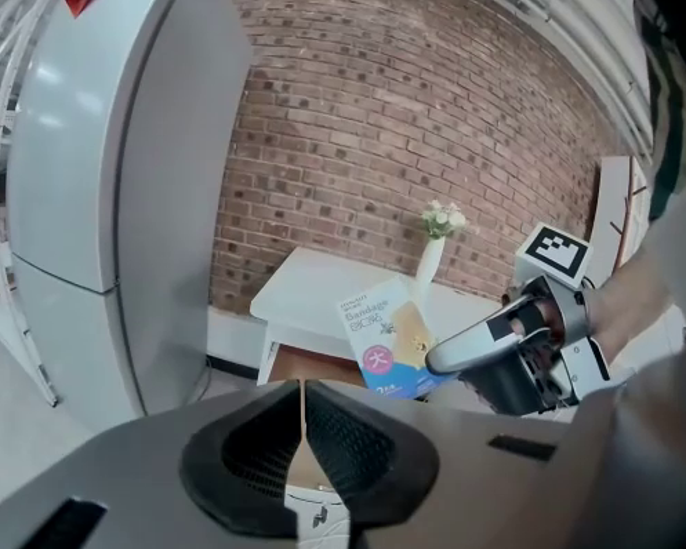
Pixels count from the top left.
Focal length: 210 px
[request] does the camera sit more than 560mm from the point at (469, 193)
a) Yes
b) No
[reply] a)
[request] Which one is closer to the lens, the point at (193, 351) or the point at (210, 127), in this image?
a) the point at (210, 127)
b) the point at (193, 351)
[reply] a)
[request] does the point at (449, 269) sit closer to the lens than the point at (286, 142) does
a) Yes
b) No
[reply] b)
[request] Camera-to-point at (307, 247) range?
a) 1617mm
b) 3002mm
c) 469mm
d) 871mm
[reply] d)
